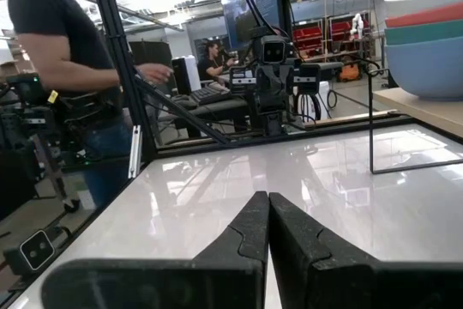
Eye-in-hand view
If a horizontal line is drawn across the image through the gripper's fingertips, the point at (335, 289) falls below it.
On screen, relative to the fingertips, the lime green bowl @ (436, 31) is higher.
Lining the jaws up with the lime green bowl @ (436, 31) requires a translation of 20.3 cm right and 7.9 cm up.
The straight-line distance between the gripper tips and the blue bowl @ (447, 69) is 32.2 cm.
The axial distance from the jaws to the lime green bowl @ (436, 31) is 23.2 cm.
